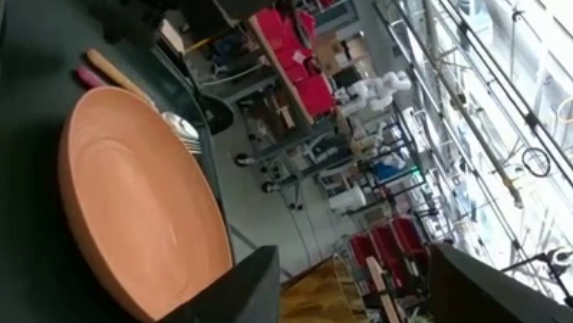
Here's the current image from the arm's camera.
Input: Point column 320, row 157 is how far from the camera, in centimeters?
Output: 420.8 cm or so.
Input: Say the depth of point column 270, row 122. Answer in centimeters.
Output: Around 411.6 cm.
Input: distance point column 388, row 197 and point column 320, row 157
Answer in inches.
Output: Somewhere around 32.3 in.
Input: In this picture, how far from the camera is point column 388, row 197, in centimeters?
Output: It's roughly 447.2 cm from the lens.
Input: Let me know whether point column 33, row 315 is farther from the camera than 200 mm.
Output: yes
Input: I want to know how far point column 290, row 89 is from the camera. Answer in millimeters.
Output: 3064 mm, roughly.
